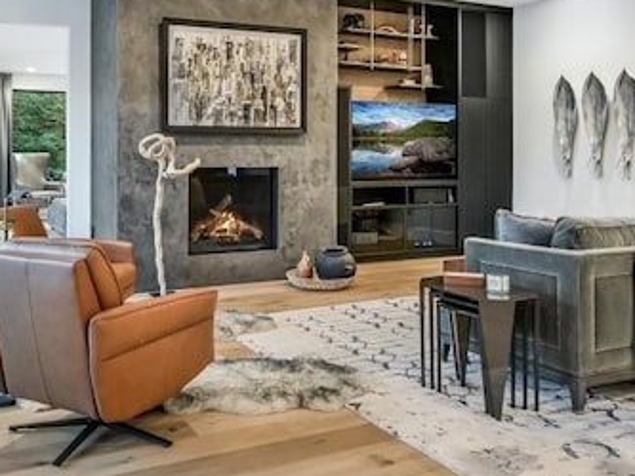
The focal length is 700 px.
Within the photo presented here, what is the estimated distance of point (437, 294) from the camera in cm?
387

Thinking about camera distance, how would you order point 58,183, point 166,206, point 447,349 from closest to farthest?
point 447,349, point 166,206, point 58,183

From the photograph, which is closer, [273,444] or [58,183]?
[273,444]

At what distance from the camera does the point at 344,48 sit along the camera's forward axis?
7.86m

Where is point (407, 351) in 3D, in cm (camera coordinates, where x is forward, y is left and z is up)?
(459, -55, -70)

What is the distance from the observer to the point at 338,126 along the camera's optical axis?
7.68 meters

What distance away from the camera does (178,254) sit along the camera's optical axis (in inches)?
249

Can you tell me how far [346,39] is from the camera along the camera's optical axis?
797cm

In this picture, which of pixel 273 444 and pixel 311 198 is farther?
pixel 311 198

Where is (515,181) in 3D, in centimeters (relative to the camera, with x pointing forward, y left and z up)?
(896, -246, 73)

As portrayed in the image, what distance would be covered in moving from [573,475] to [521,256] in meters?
1.21

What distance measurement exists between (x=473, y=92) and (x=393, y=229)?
6.64 ft

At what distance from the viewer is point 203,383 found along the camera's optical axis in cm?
382

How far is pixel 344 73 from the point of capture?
26.3ft

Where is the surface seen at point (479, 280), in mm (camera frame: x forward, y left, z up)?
(3611, -795, -199)

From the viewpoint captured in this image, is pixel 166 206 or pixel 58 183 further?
pixel 58 183

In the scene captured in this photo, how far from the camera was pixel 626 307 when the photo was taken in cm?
369

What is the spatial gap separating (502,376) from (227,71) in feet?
12.9

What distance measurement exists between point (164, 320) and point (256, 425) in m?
0.71

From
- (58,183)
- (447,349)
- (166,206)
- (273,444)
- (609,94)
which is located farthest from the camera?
(58,183)

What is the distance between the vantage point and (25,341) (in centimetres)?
290

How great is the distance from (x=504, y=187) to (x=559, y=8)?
2240 millimetres

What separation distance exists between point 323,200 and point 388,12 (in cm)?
273
